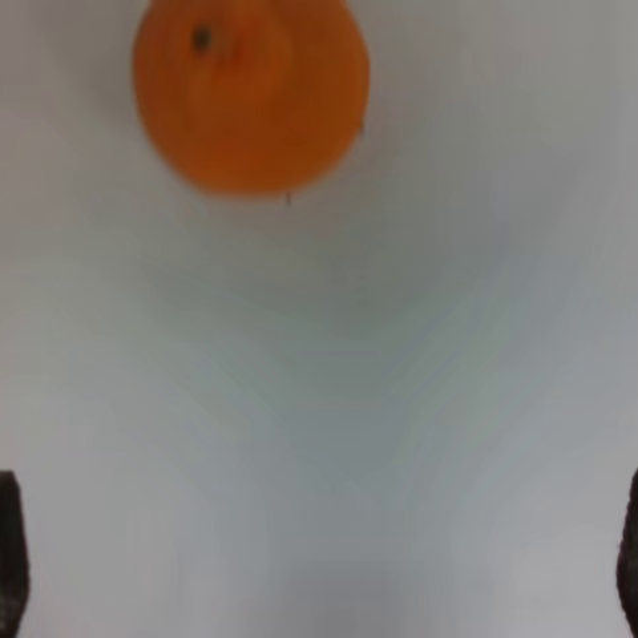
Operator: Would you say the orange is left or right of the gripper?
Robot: Left
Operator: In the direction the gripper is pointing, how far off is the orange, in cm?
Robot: 16.8cm
